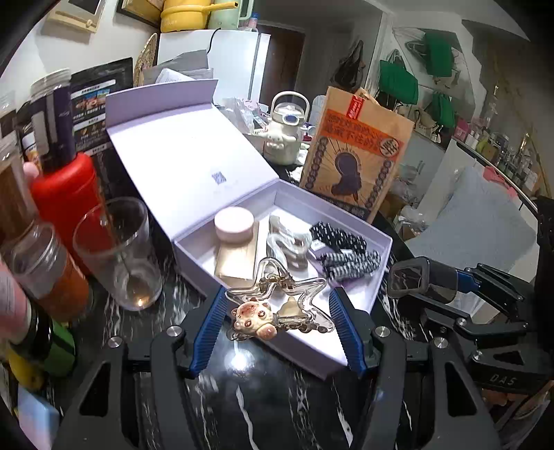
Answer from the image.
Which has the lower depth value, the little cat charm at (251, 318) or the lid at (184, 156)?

The little cat charm, by the look of it.

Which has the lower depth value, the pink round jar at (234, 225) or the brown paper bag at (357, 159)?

The pink round jar, by the look of it.

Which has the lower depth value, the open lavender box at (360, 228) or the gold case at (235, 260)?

The gold case, by the look of it.

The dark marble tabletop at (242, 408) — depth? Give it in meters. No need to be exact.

Maybe 0.15 m.

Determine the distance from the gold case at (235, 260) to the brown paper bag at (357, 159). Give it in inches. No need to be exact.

That's roughly 10 in.

